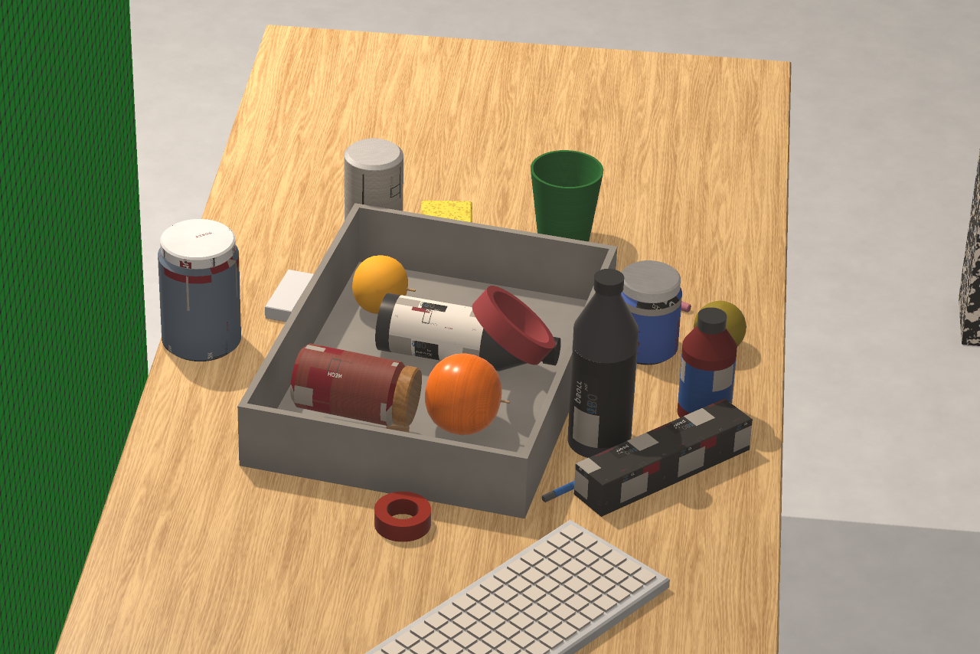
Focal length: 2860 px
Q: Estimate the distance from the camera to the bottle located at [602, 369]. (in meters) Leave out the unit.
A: 2.87
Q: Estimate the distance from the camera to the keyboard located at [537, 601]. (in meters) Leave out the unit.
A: 2.72
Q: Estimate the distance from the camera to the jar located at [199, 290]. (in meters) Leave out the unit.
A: 3.00
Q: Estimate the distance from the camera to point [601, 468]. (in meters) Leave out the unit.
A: 2.85
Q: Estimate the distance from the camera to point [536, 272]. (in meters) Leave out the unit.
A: 3.17
